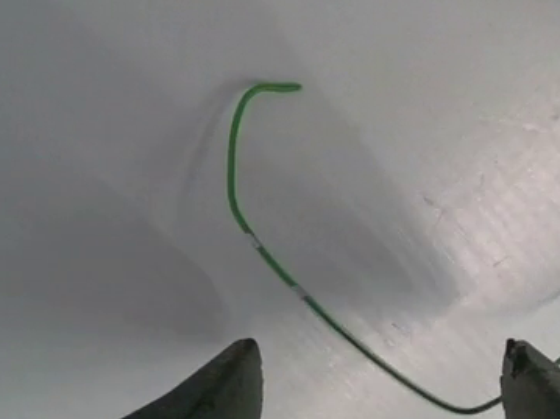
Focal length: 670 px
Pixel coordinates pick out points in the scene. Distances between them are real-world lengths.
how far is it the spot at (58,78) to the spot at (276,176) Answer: Around 46 millimetres, point to point.
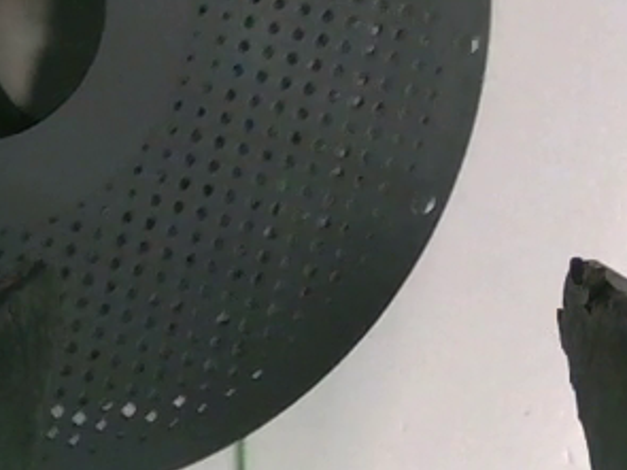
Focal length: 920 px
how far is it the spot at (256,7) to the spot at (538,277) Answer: Around 108 millimetres, point to point.
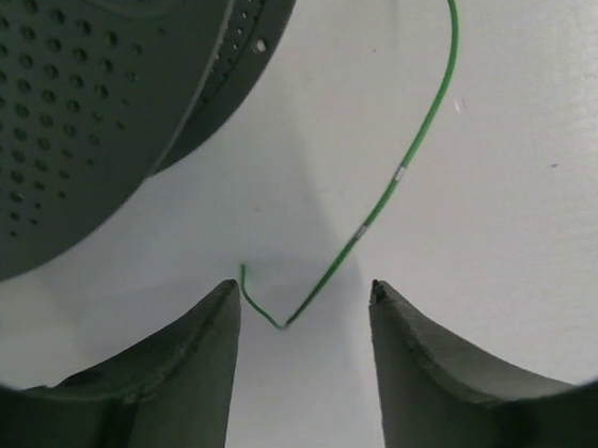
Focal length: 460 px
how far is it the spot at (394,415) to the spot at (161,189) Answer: Around 108 millimetres, point to point.
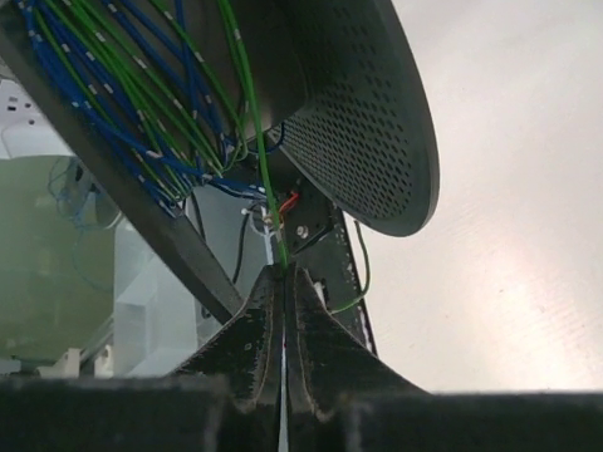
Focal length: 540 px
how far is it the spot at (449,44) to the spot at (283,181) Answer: Around 227 millimetres, point to point.
